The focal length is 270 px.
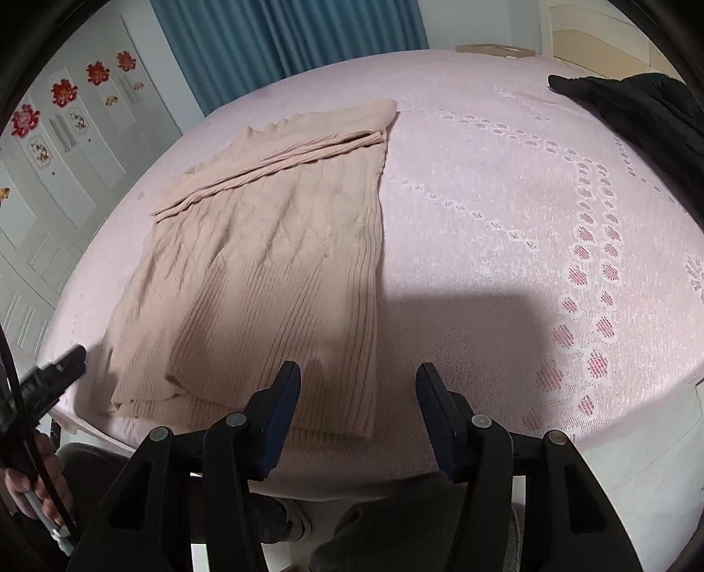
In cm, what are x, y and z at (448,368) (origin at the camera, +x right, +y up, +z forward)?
(4.5, -3.3, 12.6)

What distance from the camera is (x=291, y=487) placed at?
0.367 ft

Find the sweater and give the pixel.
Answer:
[273, 260]

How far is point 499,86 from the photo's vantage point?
0.380 metres

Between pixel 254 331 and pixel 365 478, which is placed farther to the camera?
pixel 254 331

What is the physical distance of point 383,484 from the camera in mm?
104

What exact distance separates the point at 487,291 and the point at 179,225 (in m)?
0.335

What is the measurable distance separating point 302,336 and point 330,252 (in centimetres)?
6.5

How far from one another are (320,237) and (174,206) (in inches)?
11.68

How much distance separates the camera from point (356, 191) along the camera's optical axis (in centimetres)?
22.4

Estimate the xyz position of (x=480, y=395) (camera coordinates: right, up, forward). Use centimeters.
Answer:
(5.8, -4.5, 11.4)

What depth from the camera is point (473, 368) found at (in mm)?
122

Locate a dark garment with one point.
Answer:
(637, 115)

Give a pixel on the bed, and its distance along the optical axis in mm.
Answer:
(505, 229), 167 mm

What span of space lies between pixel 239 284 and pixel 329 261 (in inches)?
2.63

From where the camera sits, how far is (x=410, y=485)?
0.100 meters

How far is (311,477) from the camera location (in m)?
0.112

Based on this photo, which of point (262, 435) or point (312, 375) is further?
point (312, 375)

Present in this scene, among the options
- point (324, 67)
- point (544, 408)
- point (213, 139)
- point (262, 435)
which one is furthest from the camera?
point (324, 67)

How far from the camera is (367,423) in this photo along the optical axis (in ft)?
0.386
